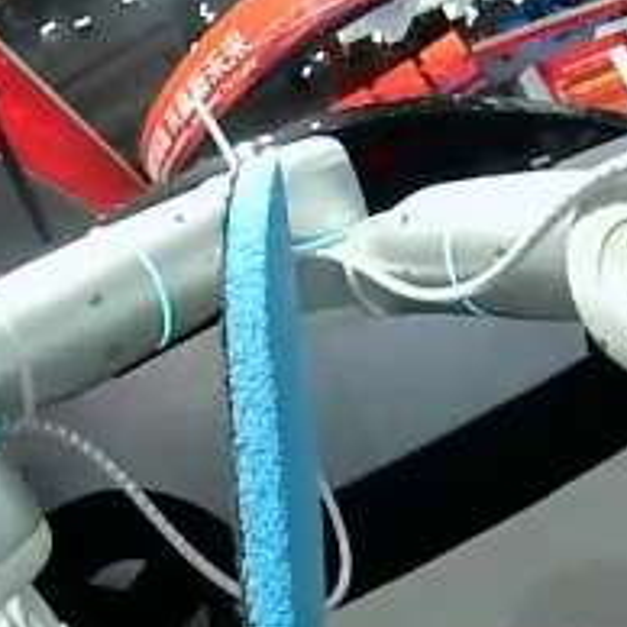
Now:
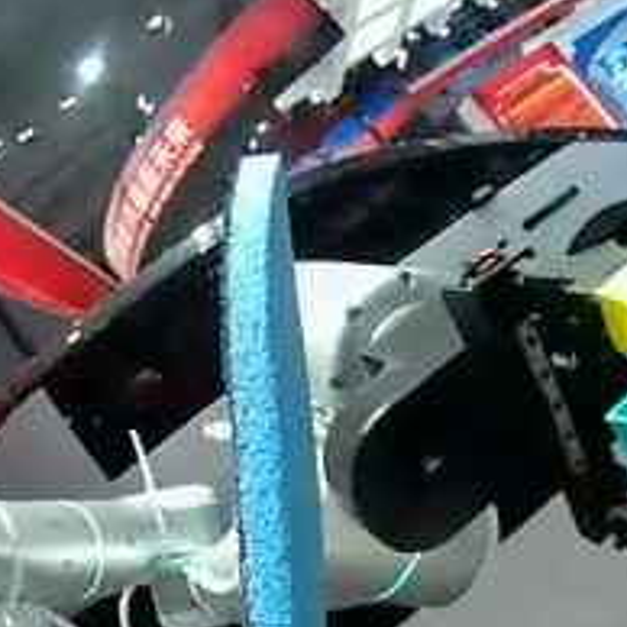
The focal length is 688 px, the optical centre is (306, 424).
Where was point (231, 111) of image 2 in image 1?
[291, 35]
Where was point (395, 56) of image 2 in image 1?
[466, 13]
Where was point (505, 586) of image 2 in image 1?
[519, 556]
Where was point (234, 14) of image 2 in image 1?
out of view
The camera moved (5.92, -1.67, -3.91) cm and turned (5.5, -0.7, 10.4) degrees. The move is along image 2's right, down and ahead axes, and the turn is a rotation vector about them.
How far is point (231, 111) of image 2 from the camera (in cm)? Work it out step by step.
Same point in image 1: (291, 35)
Lens distortion: too large to triangulate
Depth by eye: about 597.7 cm
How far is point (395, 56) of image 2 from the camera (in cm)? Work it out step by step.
Same point in image 1: (466, 13)
Lens distortion: too large to triangulate
Depth by eye: about 637.6 cm
